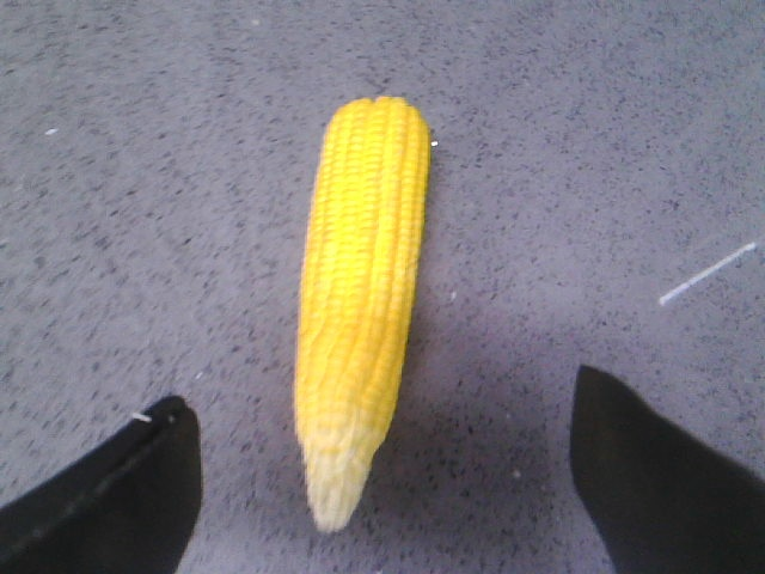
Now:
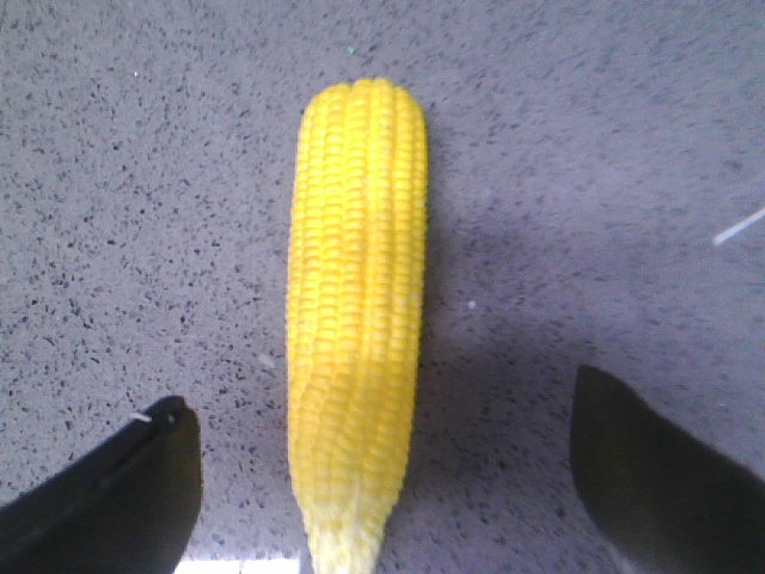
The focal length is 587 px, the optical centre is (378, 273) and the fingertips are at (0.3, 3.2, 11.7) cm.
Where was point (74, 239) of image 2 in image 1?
[116, 208]
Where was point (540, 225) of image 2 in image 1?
[514, 236]
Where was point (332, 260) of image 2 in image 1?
[348, 233]
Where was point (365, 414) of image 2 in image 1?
[365, 359]
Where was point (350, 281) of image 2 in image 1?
[362, 250]
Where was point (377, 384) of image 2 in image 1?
[377, 336]
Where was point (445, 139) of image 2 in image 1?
[440, 159]
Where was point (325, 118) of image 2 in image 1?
[350, 123]
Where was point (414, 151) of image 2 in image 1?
[420, 157]
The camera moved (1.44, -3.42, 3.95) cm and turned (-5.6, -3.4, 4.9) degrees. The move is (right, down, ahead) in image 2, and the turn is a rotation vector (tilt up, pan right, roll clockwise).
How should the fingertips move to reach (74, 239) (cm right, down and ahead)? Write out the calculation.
In image 1: (116, 208)
Lens distortion: small
With the camera's turn undone = (116, 208) rotated by (5.6, 3.4, -4.9) degrees = (147, 173)
Shift in x = 147 − 74 = 73 px
Pixels from centre = 147 − 378 = -231 px
Depth = (focal length × move right − pixels from centre × move ahead) / shift = (587 × 1.44 − (-231) × 3.95) / 73 = (845.28 − (-912.45)) / 73 = 1757.73 / 73 = 24.1 cm
Right of the camera ≈ -12.3 cm
Down from the camera ≈ -1.4 cm
From the fingertips = (right, down, depth) − fingertips = (-12.3, -1.4, 24.1) − (0.3, 3.2, 11.7) = (-12.6, -4.6, 12.4) cm
Is that point where the fingertips would close? no
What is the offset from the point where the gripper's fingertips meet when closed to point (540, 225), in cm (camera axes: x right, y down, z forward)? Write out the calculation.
In image 1: (514, 236)
Lens distortion: small
With the camera's turn undone = (514, 236) rotated by (5.6, 3.4, -4.9) degrees = (547, 163)
Shift in y = 163 − 225 = -62 px
Pixels from centre = 163 − 273 = -110 px
Depth = (focal length × move down − pixels from centre × move ahead) / shift = (587 × (-3.42) − (-110) × 3.95) / (-62) = (-2007.54 − (-434.5)) / (-62) = -1573.04 / (-62) = 25.4 cm
Right of the camera = (x − centre x) × depth / focal length = (540 − 378) × 25.4 / 587 = 7.0 cm
Down from the camera = (y − centre y) × depth / focal length = (225 − 273) × 25.4 / 587 = -2.1 cm
From the fingertips = (right, down, depth) − fingertips = (7.0, -2.1, 25.4) − (0.3, 3.2, 11.7) = (6.7, -5.3, 13.7) cm
Is that point where the fingertips would close? no
